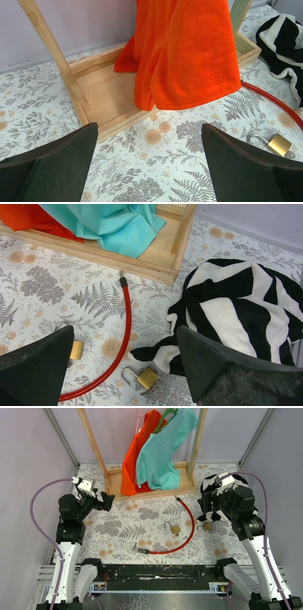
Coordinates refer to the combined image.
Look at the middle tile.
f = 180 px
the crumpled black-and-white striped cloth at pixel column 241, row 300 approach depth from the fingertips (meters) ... 0.15
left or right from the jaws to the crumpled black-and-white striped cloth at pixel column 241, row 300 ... right
